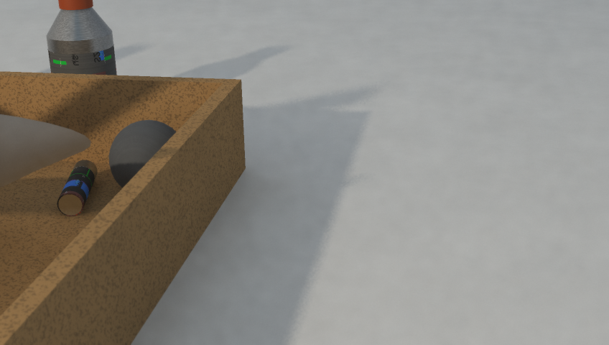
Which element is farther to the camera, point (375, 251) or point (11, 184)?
point (11, 184)

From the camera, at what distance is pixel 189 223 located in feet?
1.789

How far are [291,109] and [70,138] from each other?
14.98 inches

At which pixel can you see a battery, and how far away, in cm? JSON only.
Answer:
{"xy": [77, 188], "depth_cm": 60.3}

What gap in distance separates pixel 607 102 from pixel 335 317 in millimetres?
480

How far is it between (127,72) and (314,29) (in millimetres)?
303

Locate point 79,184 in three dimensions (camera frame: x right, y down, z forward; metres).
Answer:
(-0.163, 0.009, 0.610)

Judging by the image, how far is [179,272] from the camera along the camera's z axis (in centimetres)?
52.8

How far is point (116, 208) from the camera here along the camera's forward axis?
43.7 cm

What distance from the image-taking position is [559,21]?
46.31 inches

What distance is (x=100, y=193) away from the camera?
0.637 m

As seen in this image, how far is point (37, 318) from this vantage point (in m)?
0.348

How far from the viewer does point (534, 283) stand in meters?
0.507

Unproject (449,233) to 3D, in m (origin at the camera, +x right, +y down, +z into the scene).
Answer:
(0.098, 0.041, 0.572)

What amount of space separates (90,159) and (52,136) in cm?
24.6

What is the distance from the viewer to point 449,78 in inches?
36.27

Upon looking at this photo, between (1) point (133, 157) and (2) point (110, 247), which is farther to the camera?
(1) point (133, 157)

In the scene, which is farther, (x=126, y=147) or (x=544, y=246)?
(x=126, y=147)
